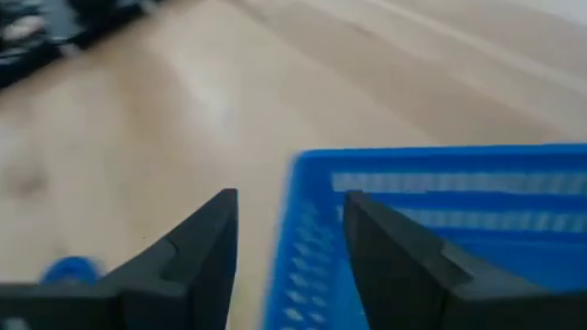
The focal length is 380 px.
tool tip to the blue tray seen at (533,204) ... 12.3 cm.
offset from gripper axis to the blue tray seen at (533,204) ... Right by 11.0 cm, then down by 2.5 cm.
